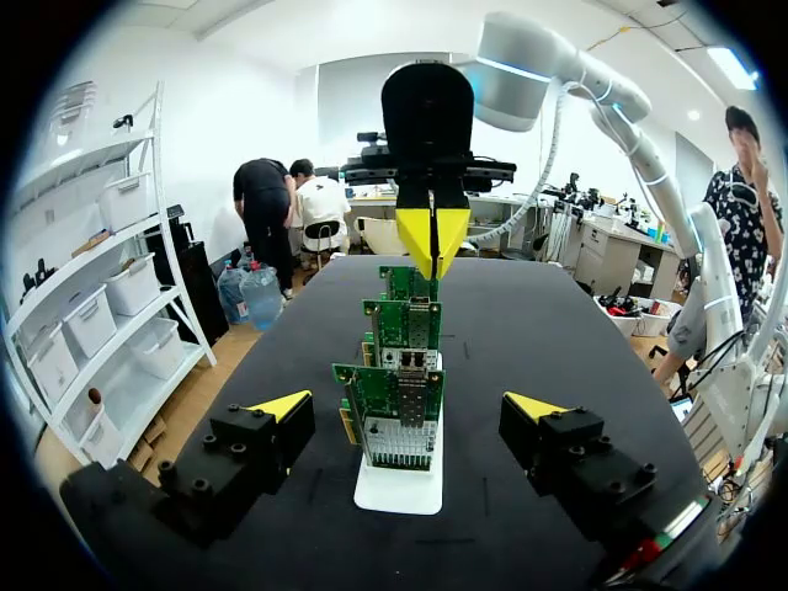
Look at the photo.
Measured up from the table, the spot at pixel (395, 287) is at 5.0 inches.
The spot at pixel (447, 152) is 10.5 inches above the table.
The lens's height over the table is 10.0 inches.
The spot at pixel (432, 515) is 0.0 inches above the table.
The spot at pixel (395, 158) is 10.3 inches above the table.
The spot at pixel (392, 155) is 10.4 inches above the table.
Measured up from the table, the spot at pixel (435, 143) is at 10.9 inches.
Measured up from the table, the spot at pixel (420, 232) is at 8.6 inches.
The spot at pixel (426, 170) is 9.9 inches above the table.
